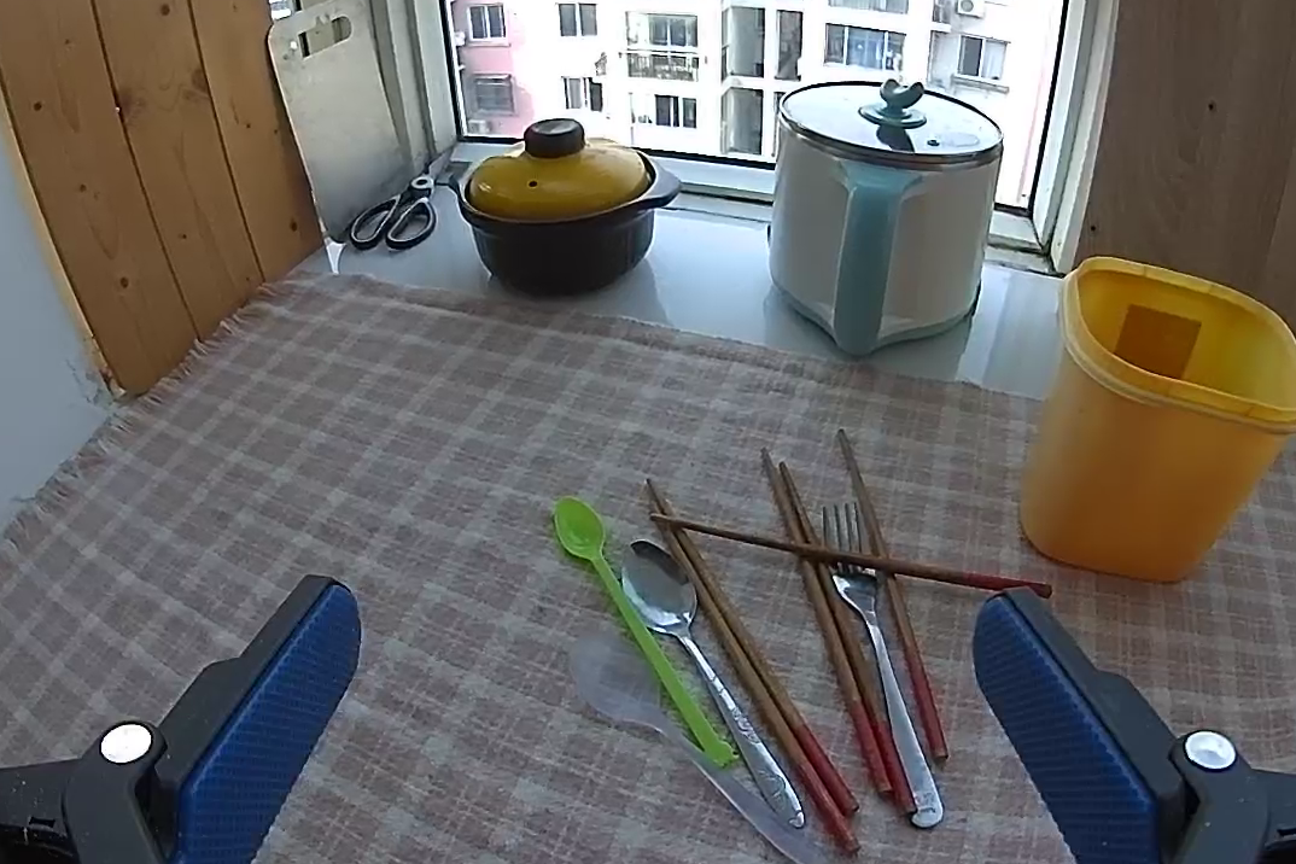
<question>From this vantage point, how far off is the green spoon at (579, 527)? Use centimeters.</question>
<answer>40 cm</answer>
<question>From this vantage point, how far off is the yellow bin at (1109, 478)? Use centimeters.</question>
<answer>32 cm</answer>
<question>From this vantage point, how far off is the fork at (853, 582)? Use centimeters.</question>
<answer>37 cm</answer>
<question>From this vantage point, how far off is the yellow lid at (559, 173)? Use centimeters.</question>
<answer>55 cm</answer>
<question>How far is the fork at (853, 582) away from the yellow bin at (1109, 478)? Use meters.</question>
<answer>0.14 m</answer>
